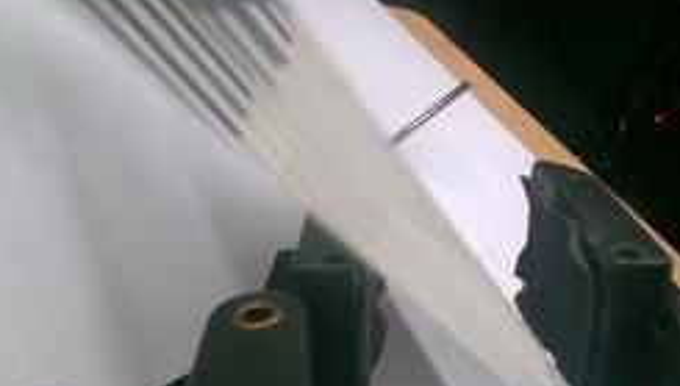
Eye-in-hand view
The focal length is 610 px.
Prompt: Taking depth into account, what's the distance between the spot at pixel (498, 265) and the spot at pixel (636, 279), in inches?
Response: About 11.1 in.

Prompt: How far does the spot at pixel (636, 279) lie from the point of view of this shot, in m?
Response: About 0.071 m.

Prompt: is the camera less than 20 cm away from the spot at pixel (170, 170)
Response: No.

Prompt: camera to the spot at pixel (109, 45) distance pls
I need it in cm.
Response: About 37.5 cm.

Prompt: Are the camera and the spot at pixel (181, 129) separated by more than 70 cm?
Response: No.

